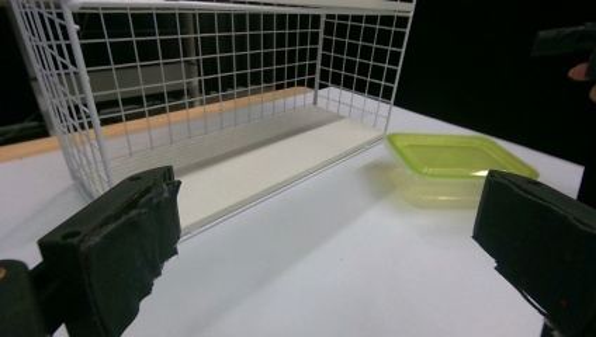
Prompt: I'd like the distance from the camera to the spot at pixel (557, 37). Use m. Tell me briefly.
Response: The camera is 0.302 metres from the spot at pixel (557, 37).

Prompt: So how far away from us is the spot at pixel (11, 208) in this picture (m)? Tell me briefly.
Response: 0.292 metres from the camera.

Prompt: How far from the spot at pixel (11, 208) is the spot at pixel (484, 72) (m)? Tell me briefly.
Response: Roughly 0.790 metres in a straight line.

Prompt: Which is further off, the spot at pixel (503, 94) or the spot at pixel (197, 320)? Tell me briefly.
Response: The spot at pixel (503, 94) lies farther out.

